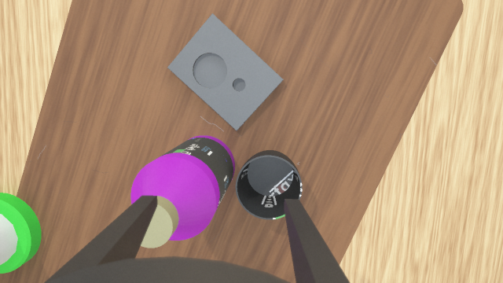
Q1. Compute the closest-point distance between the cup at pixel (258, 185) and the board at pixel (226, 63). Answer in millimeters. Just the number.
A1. 30

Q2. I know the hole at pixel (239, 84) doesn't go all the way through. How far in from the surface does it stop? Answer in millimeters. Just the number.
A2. 6

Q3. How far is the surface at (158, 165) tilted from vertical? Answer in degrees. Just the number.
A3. 32

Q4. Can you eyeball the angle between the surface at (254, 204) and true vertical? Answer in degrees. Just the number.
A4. 4

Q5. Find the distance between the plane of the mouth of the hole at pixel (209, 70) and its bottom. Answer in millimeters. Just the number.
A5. 5

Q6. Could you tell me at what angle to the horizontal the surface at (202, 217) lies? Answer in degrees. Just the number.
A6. 58

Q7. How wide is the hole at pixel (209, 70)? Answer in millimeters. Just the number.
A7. 35

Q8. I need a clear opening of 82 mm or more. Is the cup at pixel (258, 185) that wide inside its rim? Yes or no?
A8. No.

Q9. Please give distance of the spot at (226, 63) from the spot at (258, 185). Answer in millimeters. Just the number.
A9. 130

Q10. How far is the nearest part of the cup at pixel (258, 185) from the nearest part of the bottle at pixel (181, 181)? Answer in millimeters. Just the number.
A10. 7

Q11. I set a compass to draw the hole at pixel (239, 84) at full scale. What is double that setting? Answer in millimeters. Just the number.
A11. 13

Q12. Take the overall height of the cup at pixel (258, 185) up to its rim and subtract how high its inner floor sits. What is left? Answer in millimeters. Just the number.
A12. 51

